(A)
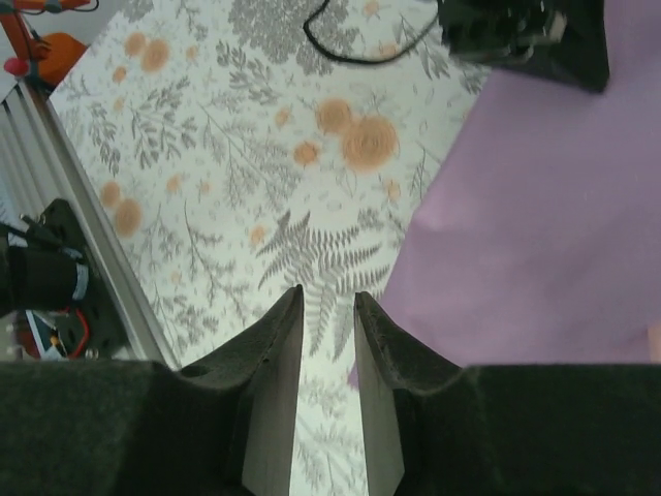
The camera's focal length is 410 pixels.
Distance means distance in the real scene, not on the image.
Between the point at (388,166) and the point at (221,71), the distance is 20.8 cm.
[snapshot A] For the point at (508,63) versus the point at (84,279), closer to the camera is the point at (508,63).
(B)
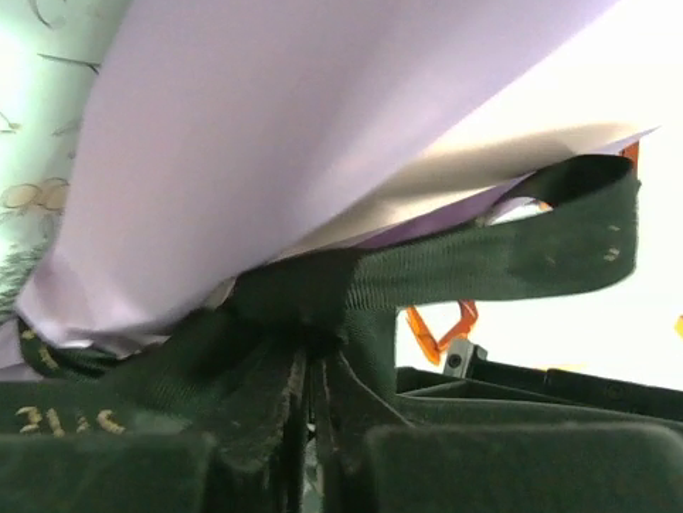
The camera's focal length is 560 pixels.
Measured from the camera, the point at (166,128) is 10.6 cm away.
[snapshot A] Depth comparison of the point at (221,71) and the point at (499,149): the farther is the point at (221,71).
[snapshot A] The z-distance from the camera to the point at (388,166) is 31.4 cm.
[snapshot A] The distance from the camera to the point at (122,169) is 43.6 cm.
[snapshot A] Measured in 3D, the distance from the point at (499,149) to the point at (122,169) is 37.6 cm.
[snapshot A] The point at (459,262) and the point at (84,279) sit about 36.9 cm from each other.
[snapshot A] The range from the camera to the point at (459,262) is 28.0 cm.
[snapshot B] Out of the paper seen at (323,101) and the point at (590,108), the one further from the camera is the point at (590,108).
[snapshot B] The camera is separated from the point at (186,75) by 10.1 cm.
